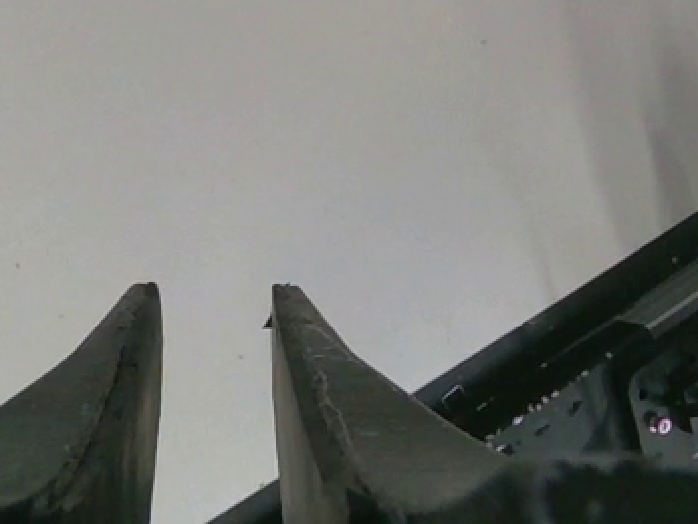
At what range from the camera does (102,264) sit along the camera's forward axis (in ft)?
1.056

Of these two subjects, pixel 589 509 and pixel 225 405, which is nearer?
pixel 589 509

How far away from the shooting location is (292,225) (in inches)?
14.40

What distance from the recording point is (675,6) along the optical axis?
47.4 centimetres

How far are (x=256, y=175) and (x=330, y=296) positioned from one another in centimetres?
6.6

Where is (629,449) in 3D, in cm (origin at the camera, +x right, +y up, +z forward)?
(14.9, -10.0, 49.6)

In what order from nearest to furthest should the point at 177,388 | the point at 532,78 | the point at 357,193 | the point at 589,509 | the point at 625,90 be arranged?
the point at 589,509
the point at 177,388
the point at 357,193
the point at 532,78
the point at 625,90

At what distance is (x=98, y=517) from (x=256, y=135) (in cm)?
28.8

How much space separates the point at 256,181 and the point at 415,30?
0.338 ft

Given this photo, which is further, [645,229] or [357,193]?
[645,229]

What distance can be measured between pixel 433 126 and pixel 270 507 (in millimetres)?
187

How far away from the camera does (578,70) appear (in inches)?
17.40

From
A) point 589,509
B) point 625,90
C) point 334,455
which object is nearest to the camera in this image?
point 589,509

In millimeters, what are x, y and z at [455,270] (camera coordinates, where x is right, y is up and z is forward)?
(48, -4, 418)

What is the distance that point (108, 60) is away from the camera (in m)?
0.311

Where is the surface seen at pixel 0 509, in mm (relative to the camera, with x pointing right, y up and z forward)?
(-18, -13, 42)

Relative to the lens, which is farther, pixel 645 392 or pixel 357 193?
pixel 645 392

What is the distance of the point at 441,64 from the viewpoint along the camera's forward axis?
15.58 inches

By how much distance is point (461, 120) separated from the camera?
406mm

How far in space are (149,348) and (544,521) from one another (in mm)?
90

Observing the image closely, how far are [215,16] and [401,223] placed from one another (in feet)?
0.421

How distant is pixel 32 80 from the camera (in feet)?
0.972

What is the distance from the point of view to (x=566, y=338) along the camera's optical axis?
1.561 feet
